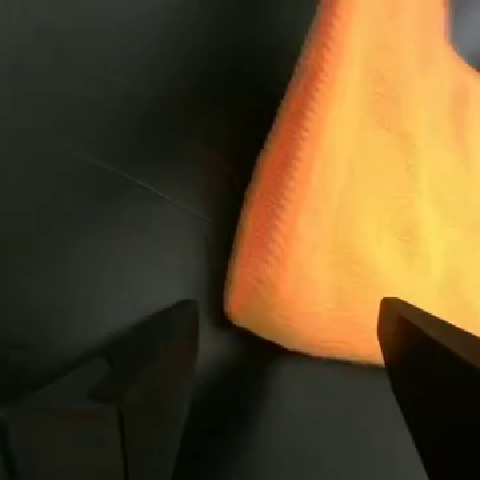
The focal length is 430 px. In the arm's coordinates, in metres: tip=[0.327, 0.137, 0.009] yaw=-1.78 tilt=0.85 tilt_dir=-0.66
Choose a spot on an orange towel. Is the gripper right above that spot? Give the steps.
Orange towel: at (440, 199)
Going straight down, the gripper lands at: (265, 324)
Offset right in the picture ≈ 0.085 m
Offset up in the picture ≈ 0.060 m
Picture right, in the arm's axes = (cos(yaw), sin(yaw)) = (cos(-1.78), sin(-1.78)) = (-0.208, -0.978)
Picture up, in the arm's axes = (-sin(yaw), cos(yaw)) = (0.978, -0.208)
Move = offset right * picture right + offset up * picture up = 0.085 * (-0.208, -0.978) + 0.060 * (0.978, -0.208) = (0.041, -0.096) m
New position = tip + move = (0.327, 0.137) + (0.041, -0.096) = (0.368, 0.041) m
Length of the move = sqrt(0.041^2 + (-0.096)^2) = 0.104 m
Lined up (within 0.02 m)? 0.104 >= 0.02, so no
